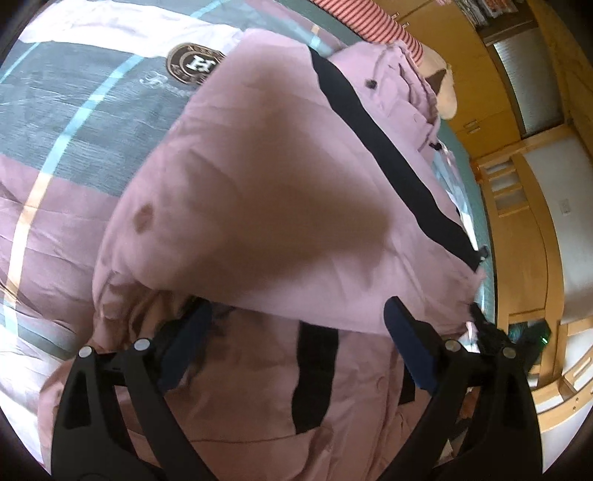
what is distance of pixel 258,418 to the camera approximately 10.5 cm
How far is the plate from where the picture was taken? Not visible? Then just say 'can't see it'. can't see it
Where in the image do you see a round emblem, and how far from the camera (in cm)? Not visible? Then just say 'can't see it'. 194,65, 17.2 cm
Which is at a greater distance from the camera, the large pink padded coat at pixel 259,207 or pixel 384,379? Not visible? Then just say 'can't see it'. pixel 384,379
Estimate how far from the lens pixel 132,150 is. approximately 12.9 cm
